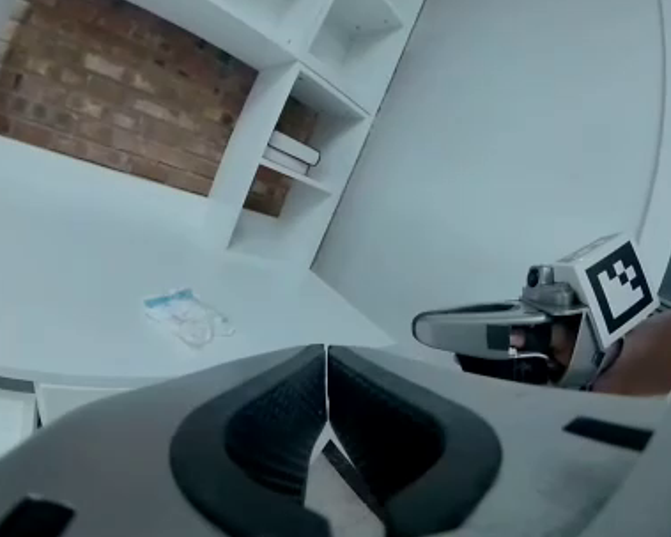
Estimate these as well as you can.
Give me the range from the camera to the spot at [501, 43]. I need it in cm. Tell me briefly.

Roughly 69.6 centimetres from the viewpoint.

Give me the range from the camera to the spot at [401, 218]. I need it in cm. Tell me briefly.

Roughly 99.6 centimetres from the viewpoint.

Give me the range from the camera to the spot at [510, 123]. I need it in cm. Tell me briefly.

Roughly 71.4 centimetres from the viewpoint.

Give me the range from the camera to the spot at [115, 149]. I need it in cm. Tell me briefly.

Roughly 57.1 centimetres from the viewpoint.

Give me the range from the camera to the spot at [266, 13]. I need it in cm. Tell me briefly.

Roughly 54.9 centimetres from the viewpoint.

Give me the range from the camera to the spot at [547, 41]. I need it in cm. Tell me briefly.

Roughly 58.4 centimetres from the viewpoint.

